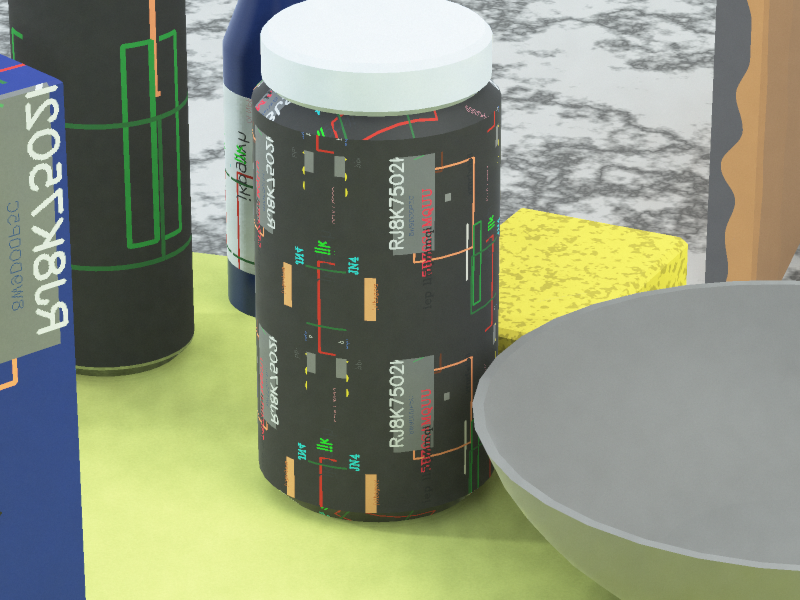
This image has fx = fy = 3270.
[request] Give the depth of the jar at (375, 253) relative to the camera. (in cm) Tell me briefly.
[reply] It's about 88.2 cm away.
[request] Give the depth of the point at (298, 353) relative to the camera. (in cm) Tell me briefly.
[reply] It's about 90.2 cm away.
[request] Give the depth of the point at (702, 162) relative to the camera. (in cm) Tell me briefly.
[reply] It's about 320.7 cm away.
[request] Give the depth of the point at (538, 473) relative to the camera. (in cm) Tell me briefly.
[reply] It's about 89.3 cm away.
